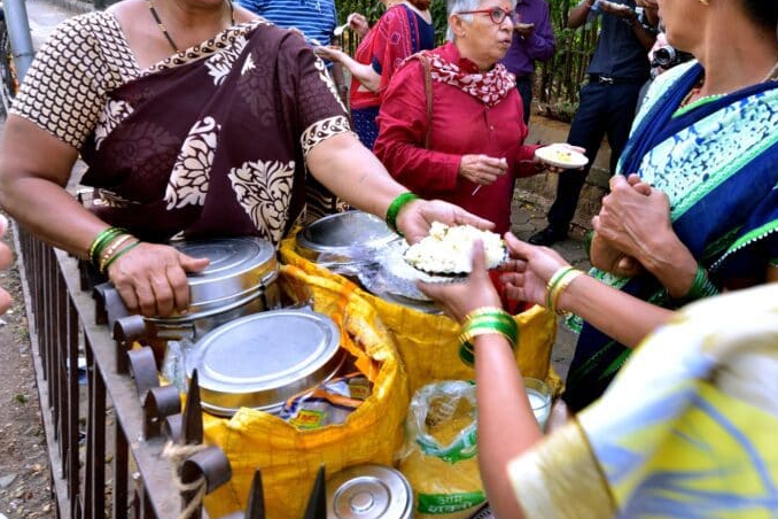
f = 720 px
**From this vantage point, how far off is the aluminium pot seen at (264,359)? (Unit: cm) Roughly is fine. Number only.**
125

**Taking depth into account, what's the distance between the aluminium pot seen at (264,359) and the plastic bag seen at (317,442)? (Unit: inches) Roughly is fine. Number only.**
8

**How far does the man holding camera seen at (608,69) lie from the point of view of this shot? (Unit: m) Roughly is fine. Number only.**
3.99

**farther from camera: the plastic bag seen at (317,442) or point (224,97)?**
point (224,97)

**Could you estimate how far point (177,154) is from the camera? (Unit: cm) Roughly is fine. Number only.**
157

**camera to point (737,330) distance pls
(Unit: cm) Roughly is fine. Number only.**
63

